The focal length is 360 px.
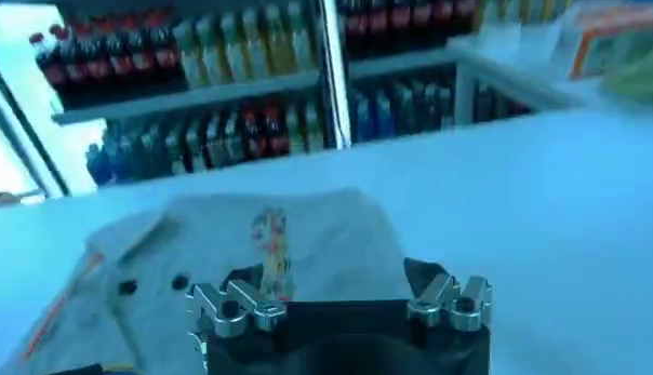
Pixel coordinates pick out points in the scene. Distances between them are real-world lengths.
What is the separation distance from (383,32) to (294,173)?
0.88 meters

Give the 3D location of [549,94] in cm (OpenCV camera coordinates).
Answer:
(39.2, -16.3, 62.5)

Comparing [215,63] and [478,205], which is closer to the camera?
[478,205]

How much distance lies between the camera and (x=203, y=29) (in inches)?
43.87

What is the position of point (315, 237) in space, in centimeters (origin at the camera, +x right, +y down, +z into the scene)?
(-1.1, 5.0, 35.6)

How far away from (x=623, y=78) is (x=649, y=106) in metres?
0.07

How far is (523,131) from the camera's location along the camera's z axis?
487mm

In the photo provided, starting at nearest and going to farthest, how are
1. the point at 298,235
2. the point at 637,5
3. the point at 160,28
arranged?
1. the point at 298,235
2. the point at 637,5
3. the point at 160,28

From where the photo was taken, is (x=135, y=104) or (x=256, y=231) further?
(x=135, y=104)

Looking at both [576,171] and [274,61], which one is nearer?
[576,171]

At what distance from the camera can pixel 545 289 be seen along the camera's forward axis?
0.877 feet

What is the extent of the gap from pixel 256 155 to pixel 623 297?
45.44 inches

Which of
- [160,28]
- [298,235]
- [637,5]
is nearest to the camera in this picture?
[298,235]

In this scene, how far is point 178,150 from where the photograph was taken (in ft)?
4.18

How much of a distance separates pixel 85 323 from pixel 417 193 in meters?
0.34

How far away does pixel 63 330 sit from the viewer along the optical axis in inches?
11.56

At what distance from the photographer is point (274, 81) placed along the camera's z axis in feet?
3.82

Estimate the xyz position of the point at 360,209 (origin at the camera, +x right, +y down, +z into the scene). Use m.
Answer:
(0.037, 0.023, 0.385)

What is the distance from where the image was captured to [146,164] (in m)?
1.27

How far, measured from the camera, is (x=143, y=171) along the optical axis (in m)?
1.29

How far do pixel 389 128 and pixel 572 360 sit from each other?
3.661 ft

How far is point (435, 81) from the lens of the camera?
1.34m

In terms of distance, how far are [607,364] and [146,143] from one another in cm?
132.5
